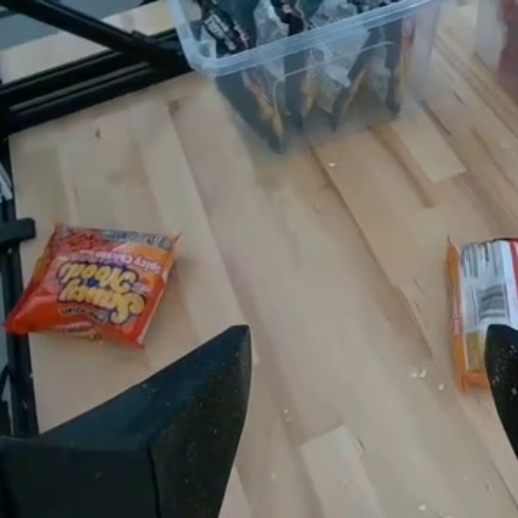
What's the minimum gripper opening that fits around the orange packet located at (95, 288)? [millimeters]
Best guess: 122 millimeters.
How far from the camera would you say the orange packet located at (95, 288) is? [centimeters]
I'd say 41.1 centimeters.
